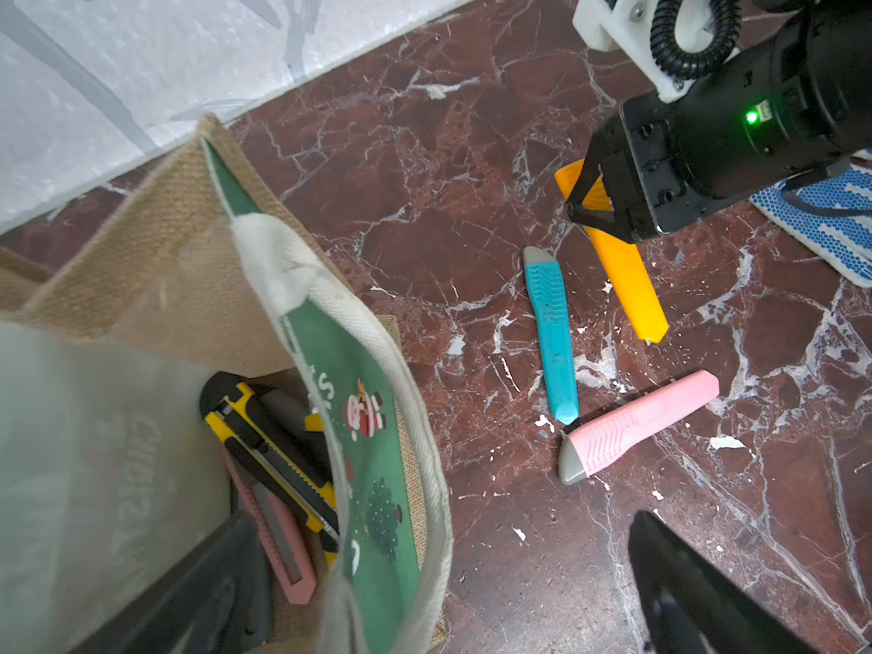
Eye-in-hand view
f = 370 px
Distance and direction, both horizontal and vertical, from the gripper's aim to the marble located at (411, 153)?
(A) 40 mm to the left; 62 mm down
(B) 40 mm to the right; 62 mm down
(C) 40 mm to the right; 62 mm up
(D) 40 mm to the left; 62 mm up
D
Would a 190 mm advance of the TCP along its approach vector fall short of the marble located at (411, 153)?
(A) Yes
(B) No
A
